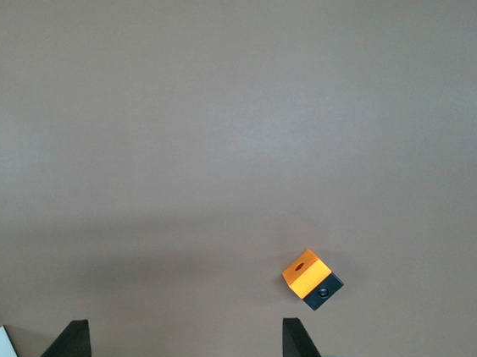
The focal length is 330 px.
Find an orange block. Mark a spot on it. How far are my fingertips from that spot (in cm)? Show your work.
Where the fingertips would meet: pixel (186, 323), depth ≈ 16.4 cm
Orange block: pixel (308, 271), depth ≈ 56.6 cm
Forward = object depth − fingertip depth = 56.6 − 16.4 = 40.2 cm
Right of the fingertips ≈ 18.5 cm
Down from the fingertips ≈ 5.6 cm
Straight-line distance = √(forward² + right² + down²) = √(40.2² + 18.5² + 5.6²) = 44.6 cm
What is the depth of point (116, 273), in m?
0.658
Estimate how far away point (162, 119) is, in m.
0.618
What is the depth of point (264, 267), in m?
0.643
